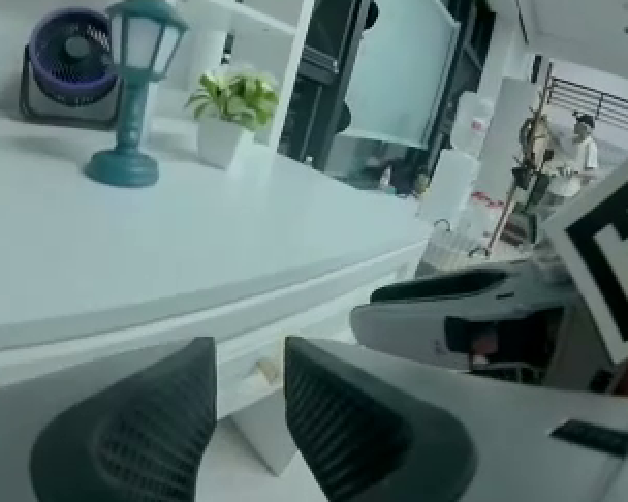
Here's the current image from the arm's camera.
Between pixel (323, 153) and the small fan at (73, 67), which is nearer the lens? The small fan at (73, 67), by the look of it.
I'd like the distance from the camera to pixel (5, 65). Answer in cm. About 35.4 cm from the camera.
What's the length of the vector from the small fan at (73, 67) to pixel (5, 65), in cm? It comes to 25.7 cm.
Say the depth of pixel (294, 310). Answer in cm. About 26.1 cm.
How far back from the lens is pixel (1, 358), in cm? 9.9 cm, roughly.
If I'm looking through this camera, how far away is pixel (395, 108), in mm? That's 2236 mm.
